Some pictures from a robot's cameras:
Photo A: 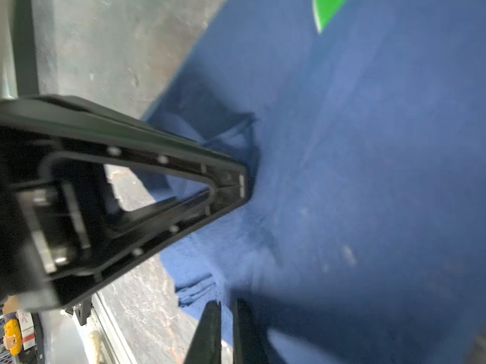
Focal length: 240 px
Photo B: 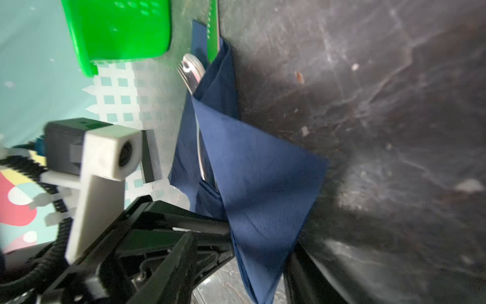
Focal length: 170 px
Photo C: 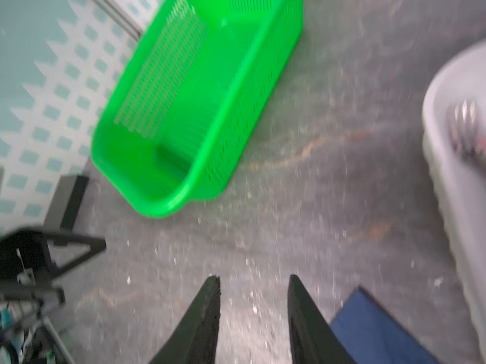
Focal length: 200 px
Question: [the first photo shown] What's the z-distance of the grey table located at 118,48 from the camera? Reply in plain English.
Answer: The depth is 163 millimeters.

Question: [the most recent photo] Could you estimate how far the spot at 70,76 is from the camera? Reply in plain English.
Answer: Approximately 576 millimeters.

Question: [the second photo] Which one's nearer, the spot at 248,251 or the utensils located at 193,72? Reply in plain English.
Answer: That would be the spot at 248,251.

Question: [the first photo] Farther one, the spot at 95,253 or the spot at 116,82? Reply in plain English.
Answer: The spot at 116,82 lies farther out.

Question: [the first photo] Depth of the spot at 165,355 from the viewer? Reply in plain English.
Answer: Close to 170 millimeters.

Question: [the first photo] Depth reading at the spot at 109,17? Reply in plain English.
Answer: The spot at 109,17 sits about 167 millimeters away.

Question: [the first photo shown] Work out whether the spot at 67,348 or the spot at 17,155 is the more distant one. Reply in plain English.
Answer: I'd go with the spot at 67,348.

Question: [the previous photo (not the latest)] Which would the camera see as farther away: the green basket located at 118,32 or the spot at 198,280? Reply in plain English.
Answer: The green basket located at 118,32 is more distant.

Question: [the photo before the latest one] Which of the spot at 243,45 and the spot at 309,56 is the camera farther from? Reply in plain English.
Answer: The spot at 243,45 is deeper.

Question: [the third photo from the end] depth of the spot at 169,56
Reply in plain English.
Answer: It's roughly 127 millimeters from the lens.

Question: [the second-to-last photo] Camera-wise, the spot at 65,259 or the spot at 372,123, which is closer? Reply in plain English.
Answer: That would be the spot at 372,123.

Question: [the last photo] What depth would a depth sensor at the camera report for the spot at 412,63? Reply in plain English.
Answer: Depth: 213 millimeters.

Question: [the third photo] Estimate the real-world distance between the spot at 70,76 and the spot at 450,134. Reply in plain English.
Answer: About 810 millimeters, straight-line.

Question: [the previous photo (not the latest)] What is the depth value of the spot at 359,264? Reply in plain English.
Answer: 74 millimeters, roughly.

